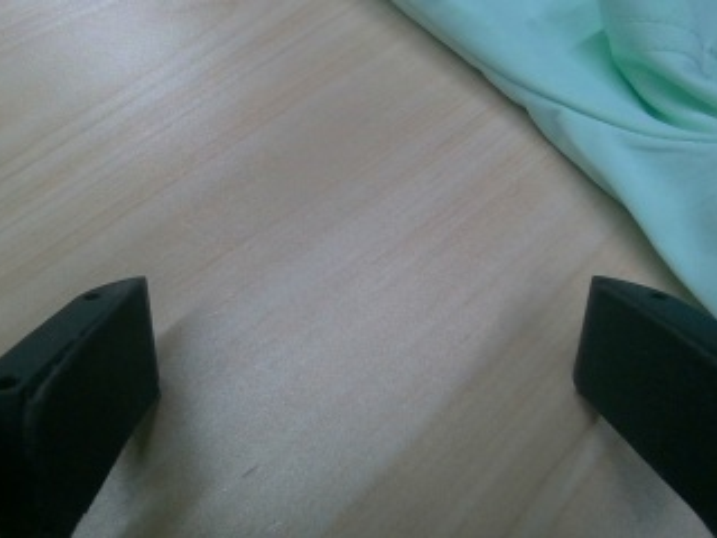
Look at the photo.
The range from the camera to point (440, 232) is 12.1 centimeters.
From the lens, point (453, 140) is about 13.4 centimeters away.
distance from point (399, 341) to point (314, 384) is roughly 2.1 centimeters
Between point (583, 189) and point (399, 341), the one that lies farther from the camera is point (583, 189).
In this image, the depth of point (314, 384) is roughly 10.1 centimeters.
